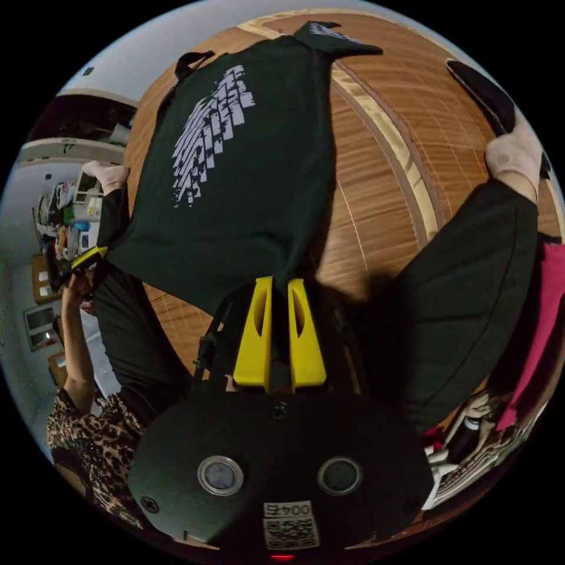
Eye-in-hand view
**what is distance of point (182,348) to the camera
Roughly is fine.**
396 millimeters

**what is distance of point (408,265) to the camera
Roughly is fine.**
177 millimeters

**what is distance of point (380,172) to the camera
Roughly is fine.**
165 millimeters

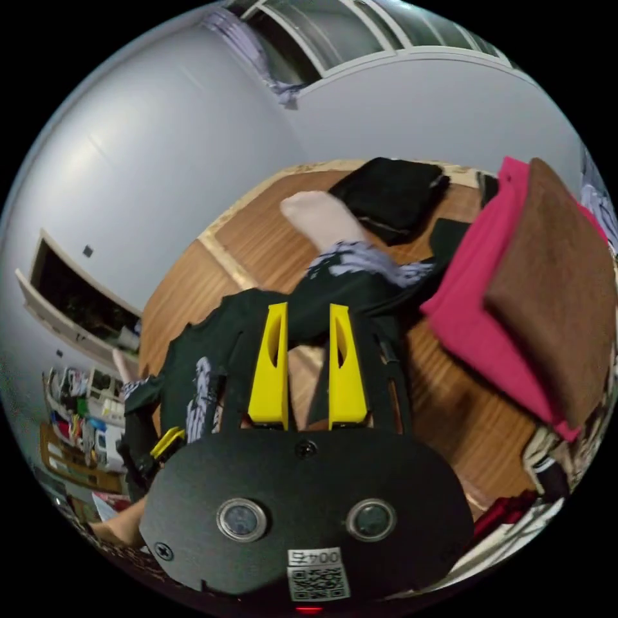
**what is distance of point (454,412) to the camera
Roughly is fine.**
186 millimeters

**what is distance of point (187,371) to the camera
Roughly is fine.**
503 millimeters

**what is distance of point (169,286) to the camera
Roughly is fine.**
1039 millimeters

